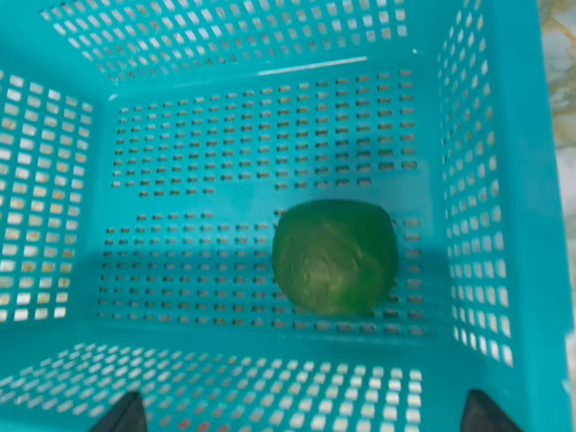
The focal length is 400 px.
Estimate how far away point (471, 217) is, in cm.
20.3
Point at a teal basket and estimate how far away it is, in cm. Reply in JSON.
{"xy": [268, 60], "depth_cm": 30.8}
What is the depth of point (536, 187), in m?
0.153
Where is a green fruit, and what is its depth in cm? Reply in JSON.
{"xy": [336, 241], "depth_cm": 20.4}
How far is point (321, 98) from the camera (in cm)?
30.2
